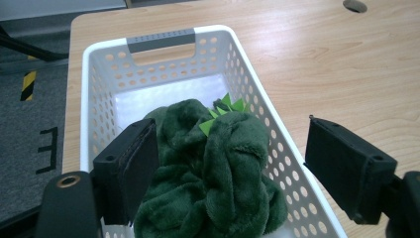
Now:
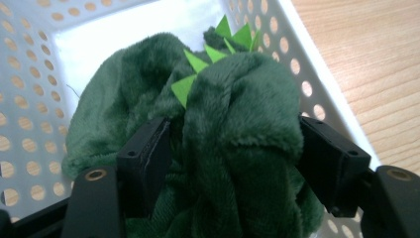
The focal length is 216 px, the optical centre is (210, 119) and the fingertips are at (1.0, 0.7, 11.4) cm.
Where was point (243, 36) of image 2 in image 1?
[238, 105]
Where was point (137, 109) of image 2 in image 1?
[174, 139]
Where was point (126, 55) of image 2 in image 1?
[169, 108]
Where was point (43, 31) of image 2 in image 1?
[110, 92]
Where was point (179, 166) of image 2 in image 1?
[196, 177]
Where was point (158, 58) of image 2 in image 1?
[190, 111]
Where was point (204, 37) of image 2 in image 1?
[213, 104]
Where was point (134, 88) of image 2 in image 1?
[172, 128]
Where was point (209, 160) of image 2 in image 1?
[220, 159]
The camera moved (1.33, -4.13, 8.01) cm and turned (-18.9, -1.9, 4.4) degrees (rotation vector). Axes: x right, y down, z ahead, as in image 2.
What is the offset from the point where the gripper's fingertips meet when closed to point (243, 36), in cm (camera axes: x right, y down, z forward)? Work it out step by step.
In image 1: (238, 105)
Lens distortion: small
Corrected for the turn = (238, 105) rotated by (18.9, 1.9, -4.4) degrees = (244, 26)
Disparity in y = 26 - 36 = -10 px
Pixels from centre = 26 - 119 = -93 px
Depth = (focal length * move down - pixels from centre * move ahead) / disparity = (216 * (-4.13) - (-93) * 8.01) / (-10) = (-892.08 - (-744.93)) / (-10) = -147.15 / (-10) = 14.7 cm
Right of the camera = (x - centre x) * depth / focal length = (243 - 210) * 14.7 / 216 = 2.2 cm
Down from the camera = (y - centre y) * depth / focal length = (36 - 119) * 14.7 / 216 = -5.6 cm
From the fingertips = (right, down, depth) - fingertips = (2.2, -5.6, 14.7) - (1.0, 0.7, 11.4) = (1.2, -6.3, 3.3) cm
Would the fingertips close on that exact spot? no
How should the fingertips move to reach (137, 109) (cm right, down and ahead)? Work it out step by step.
In image 1: (174, 139)
Lens distortion: small
Corrected for the turn = (174, 139) rotated by (18.9, 1.9, -4.4) degrees = (180, 69)
Disparity in x = 180 - 137 = 43 px
Pixels from centre = 180 - 210 = -30 px
Depth = (focal length * move right - pixels from centre * move ahead) / disparity = (216 * 1.33 - (-30) * 8.01) / 43 = (287.28 - (-240.3)) / 43 = 527.58 / 43 = 12.3 cm
Right of the camera = (x - centre x) * depth / focal length = (137 - 210) * 12.3 / 216 = -4.2 cm
Down from the camera = (y - centre y) * depth / focal length = (109 - 119) * 12.3 / 216 = -0.6 cm
From the fingertips = (right, down, depth) - fingertips = (-4.2, -0.6, 12.3) - (1.0, 0.7, 11.4) = (-5.2, -1.3, 0.9) cm
Would the fingertips close on that exact spot? no
